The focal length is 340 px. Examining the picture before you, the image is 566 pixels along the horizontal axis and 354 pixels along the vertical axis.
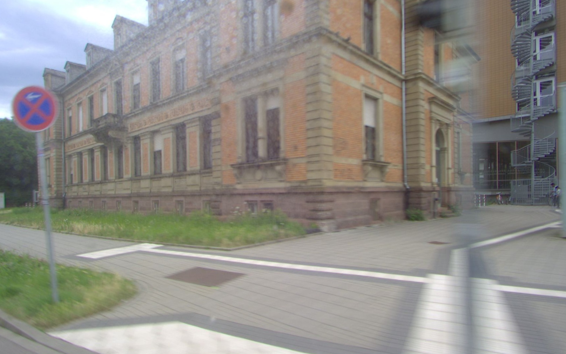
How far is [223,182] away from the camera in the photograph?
15.1m

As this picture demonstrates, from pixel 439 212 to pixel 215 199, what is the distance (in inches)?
440

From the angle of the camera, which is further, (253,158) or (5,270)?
(253,158)

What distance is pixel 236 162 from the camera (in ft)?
48.1

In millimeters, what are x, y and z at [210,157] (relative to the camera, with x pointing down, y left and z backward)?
(-1006, 3830, -18136)

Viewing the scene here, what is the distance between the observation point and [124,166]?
23.4 m

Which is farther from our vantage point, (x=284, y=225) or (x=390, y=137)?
(x=390, y=137)

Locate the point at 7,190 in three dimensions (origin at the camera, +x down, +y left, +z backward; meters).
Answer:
(1.53, 33.34, -39.85)

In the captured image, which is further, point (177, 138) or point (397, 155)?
point (177, 138)

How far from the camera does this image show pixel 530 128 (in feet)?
104

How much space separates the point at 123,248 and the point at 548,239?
38.3 feet

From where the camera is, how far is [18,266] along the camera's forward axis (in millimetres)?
6156

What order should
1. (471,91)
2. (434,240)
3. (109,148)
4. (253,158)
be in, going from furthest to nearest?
1. (109,148)
2. (253,158)
3. (434,240)
4. (471,91)

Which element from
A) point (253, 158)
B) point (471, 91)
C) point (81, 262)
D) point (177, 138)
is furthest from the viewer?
point (177, 138)

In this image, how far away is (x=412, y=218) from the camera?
1594cm

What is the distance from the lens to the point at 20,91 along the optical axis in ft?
14.5

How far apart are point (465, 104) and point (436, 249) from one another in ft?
22.2

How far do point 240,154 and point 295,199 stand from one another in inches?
136

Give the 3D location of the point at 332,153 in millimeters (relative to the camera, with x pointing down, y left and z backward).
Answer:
(-790, -1699, -12152)

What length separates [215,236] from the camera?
30.9ft

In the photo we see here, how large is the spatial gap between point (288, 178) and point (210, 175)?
5.84m

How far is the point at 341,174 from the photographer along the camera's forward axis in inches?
500

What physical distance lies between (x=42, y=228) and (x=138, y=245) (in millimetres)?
8751
